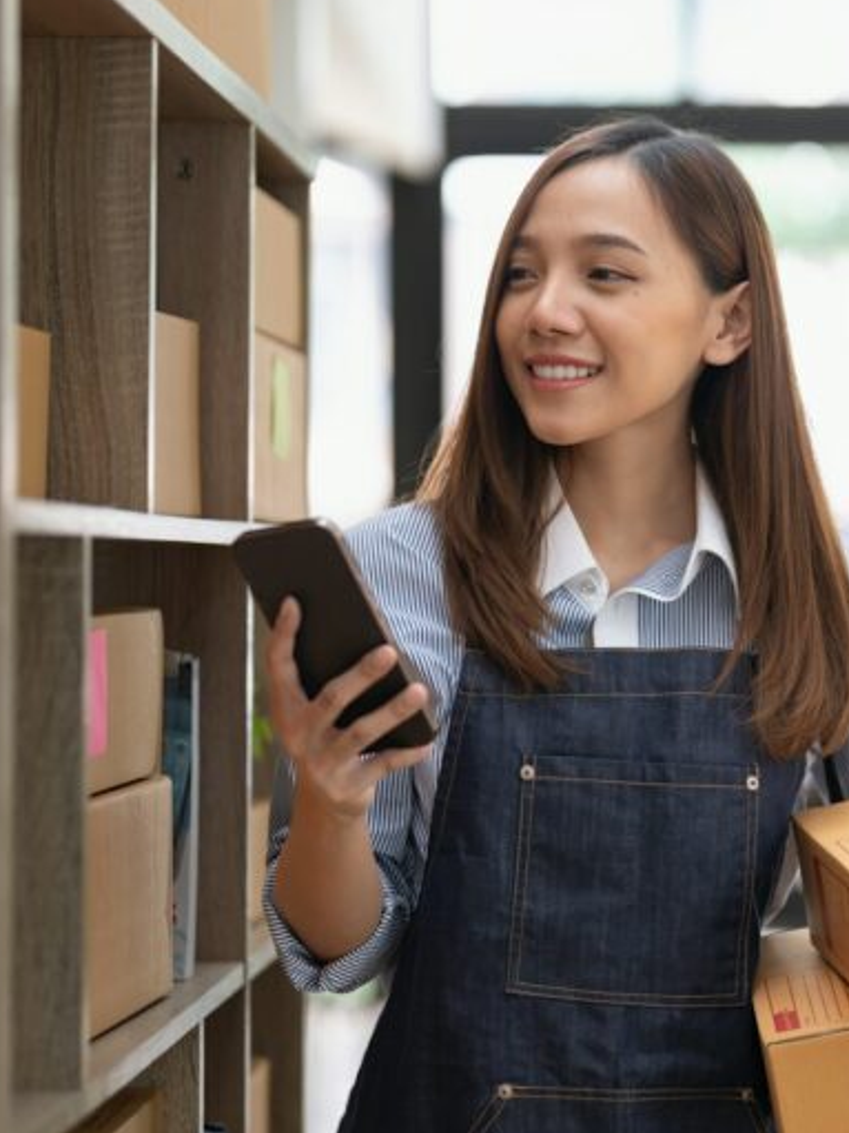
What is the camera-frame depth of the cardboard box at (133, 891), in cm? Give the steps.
Edge pixels: (126, 786), (126, 1022)
Real size parallel to the image plane ≈ 17.3 cm
Apparent size = 1022 - 786 = 236 px
Focal length ≈ 2250 px
Distance = focal length · real size / apparent size = 2250 · 17.3 / 236 = 164.9 cm
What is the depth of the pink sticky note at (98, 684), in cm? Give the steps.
Edge pixels: (98, 625), (97, 758)
Real size parallel to the image plane ≈ 9.4 cm
Apparent size = √((98 - 97)² + (758 - 625)²) = 133 px
Distance = focal length · real size / apparent size = 2250 · 9.4 / 133 = 159.0 cm
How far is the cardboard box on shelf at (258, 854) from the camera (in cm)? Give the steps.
Edge pixels: (259, 800), (258, 920)
Real size parallel to the image plane ≈ 11.6 cm
Apparent size = √((259 - 258)² + (920 - 800)²) = 120 px
Distance = focal length · real size / apparent size = 2250 · 11.6 / 120 = 217.5 cm
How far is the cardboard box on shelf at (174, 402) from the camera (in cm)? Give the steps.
Edge pixels: (176, 314), (176, 516)
Real size parallel to the image plane ≈ 16.7 cm
Apparent size = 516 - 314 = 202 px
Distance = focal length · real size / apparent size = 2250 · 16.7 / 202 = 186.0 cm
